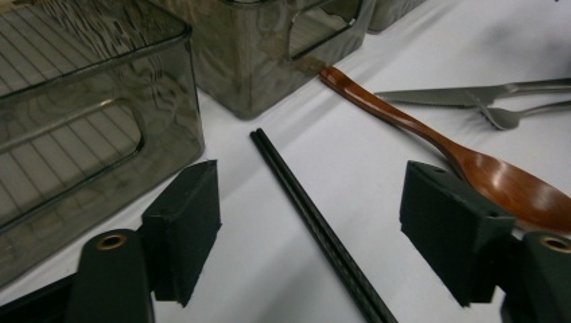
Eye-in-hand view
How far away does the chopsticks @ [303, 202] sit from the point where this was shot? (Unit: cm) around 16.1 cm
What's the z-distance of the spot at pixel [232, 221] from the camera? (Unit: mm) around 154 mm
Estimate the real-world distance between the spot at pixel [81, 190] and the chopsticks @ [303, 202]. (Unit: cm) around 10.4 cm
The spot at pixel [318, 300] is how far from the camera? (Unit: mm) around 134 mm
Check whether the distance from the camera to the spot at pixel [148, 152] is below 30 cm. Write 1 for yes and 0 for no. 1
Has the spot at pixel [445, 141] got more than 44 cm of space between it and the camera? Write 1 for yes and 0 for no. 0
